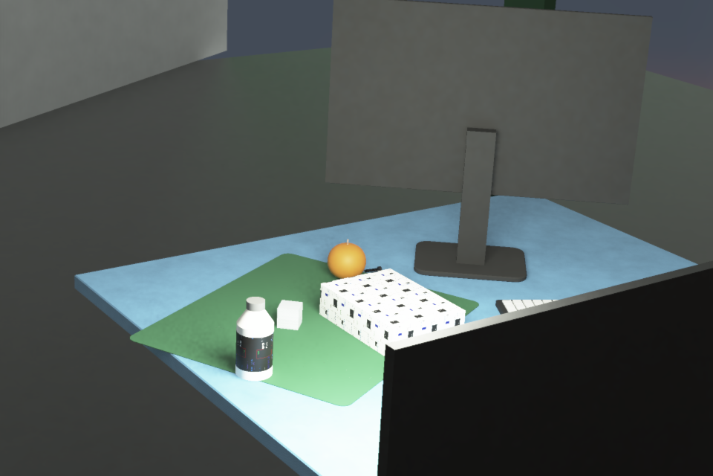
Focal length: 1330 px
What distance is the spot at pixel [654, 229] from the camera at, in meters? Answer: 5.0
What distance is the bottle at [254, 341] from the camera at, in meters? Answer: 2.1
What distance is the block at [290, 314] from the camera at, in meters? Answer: 2.3
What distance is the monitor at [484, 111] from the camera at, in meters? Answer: 2.5
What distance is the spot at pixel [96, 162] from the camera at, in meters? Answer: 5.5
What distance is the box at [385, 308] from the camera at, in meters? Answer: 2.3
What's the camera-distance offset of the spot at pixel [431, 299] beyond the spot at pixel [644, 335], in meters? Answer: 0.4
